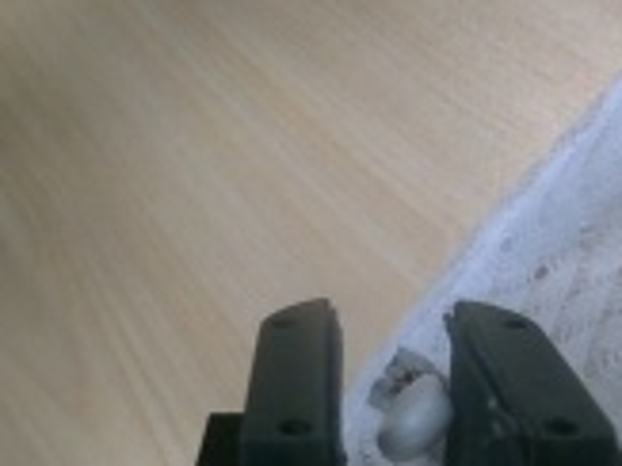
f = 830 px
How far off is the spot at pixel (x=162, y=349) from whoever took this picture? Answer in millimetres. Approximately 165 mm
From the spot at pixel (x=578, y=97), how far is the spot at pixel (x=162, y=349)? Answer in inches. Approximately 3.6 in
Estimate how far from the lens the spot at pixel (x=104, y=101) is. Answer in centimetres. Approximately 20.3 cm
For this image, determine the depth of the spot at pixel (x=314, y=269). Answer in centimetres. Approximately 15.1 cm
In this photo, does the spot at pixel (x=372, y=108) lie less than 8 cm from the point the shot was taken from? No
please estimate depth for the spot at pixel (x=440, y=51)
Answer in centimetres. Approximately 15.2 cm
